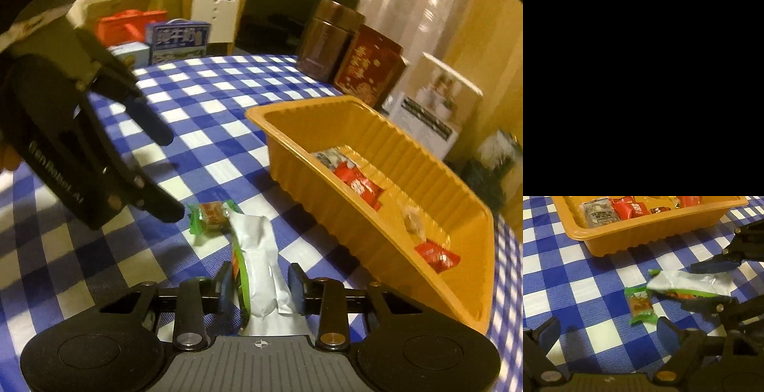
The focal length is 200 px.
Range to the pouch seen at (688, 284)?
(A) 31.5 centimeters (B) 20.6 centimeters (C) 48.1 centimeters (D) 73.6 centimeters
(B) 20.6 centimeters
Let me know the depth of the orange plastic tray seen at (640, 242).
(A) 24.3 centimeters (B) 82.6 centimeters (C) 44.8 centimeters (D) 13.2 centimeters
(A) 24.3 centimeters
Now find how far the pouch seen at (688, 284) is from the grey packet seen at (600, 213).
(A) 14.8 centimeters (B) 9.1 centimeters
(A) 14.8 centimeters
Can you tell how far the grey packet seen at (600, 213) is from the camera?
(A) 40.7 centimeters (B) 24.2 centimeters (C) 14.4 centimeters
(B) 24.2 centimeters
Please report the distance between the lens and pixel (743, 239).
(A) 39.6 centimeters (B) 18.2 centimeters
(B) 18.2 centimeters
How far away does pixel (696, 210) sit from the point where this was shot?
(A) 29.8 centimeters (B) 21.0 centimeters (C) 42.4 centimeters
(B) 21.0 centimeters
